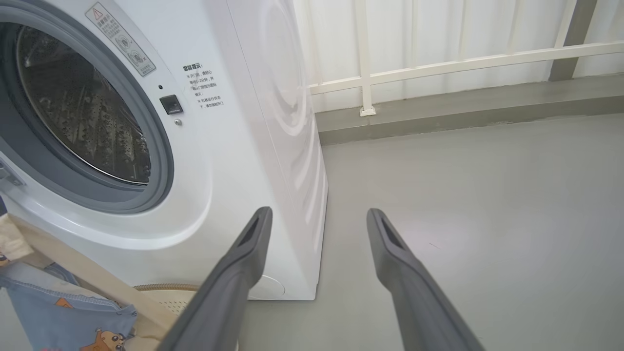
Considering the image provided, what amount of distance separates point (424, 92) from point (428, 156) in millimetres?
421

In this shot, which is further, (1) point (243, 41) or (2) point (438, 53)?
(2) point (438, 53)

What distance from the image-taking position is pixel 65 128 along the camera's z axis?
0.469 m

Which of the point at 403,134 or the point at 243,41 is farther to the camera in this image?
the point at 403,134

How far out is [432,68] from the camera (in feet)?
3.217

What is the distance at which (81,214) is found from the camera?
0.444 metres

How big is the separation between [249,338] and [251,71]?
1.669ft

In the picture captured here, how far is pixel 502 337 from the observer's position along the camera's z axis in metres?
0.398

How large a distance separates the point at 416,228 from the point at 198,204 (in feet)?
1.723

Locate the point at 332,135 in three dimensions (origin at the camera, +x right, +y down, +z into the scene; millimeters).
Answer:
(91, -173, 1075)

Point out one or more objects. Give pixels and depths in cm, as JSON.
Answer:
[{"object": "white railing", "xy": [438, 68], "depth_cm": 97.6}]

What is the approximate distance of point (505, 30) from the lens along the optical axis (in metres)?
0.890

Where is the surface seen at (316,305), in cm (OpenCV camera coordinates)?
(0.8, 28.4, 51.7)

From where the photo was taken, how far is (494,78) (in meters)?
1.047

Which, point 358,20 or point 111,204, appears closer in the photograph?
point 111,204

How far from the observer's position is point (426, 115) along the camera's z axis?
98.5cm

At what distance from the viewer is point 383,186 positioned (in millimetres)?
791

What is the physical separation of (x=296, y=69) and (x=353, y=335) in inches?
20.95
